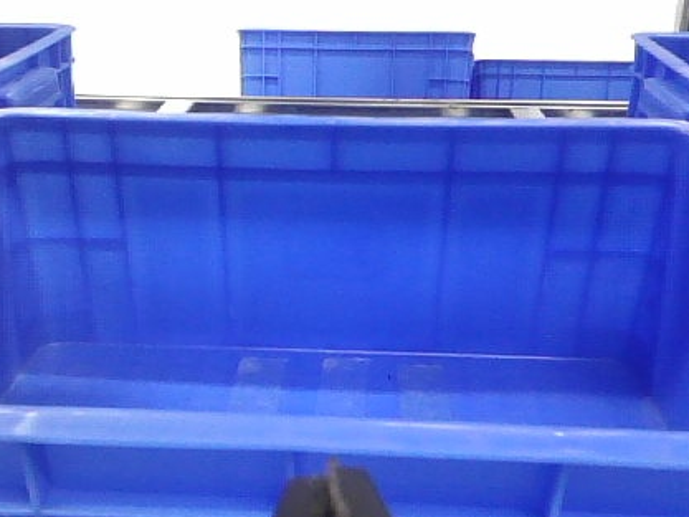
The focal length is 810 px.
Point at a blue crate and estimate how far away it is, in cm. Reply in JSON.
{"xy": [281, 61], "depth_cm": 151.5}
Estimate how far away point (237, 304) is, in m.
0.54
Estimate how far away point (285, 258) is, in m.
0.52
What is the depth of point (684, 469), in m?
0.20
